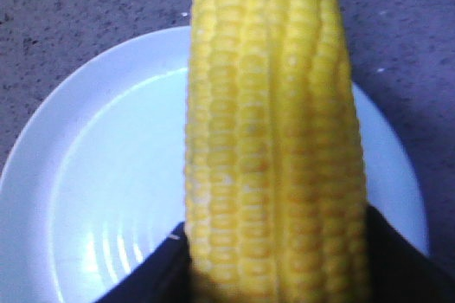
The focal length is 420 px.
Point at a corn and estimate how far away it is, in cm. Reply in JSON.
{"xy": [272, 145], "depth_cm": 9.3}
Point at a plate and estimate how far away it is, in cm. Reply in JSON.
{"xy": [96, 197], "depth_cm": 20.3}
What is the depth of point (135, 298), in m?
0.078
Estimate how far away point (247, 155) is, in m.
0.093
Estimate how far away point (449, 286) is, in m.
0.079
